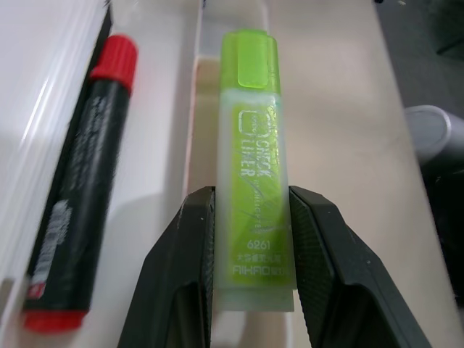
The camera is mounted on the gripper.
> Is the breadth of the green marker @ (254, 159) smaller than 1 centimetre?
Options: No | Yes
No
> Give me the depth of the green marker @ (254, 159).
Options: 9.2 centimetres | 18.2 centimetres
9.2 centimetres
